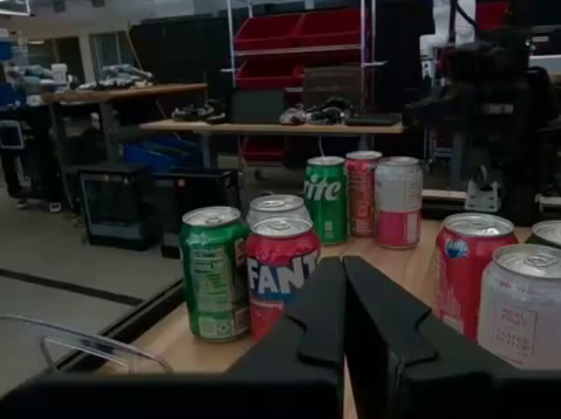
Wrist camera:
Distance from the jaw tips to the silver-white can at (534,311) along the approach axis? 5.2in
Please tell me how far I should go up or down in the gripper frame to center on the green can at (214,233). 4.1in down
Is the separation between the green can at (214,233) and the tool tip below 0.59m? yes
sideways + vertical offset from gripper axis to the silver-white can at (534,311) 5.2in right, then 3.8in down
